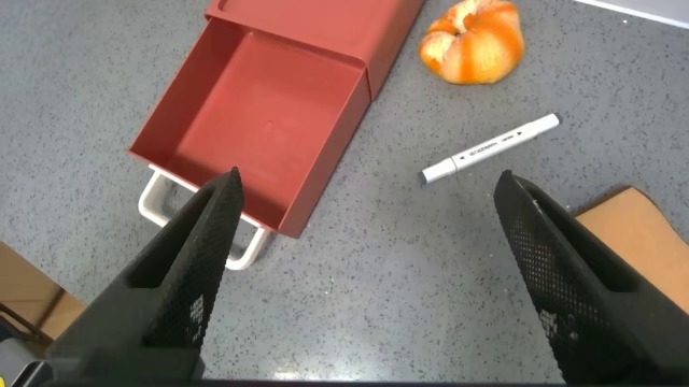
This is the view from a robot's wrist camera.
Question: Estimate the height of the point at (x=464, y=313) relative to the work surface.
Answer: 0.0 inches.

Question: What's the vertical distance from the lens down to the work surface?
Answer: 13.8 inches.

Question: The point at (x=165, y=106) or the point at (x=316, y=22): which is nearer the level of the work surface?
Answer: The point at (x=165, y=106).

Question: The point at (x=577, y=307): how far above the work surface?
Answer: 10.1 inches.

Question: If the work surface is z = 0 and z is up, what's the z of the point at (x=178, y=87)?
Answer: 2.1 inches.

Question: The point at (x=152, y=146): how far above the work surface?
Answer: 1.5 inches.

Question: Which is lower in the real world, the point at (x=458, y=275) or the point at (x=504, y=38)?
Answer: The point at (x=458, y=275).

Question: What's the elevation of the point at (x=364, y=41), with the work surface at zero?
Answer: 3.1 inches.

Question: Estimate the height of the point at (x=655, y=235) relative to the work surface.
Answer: 0.8 inches.

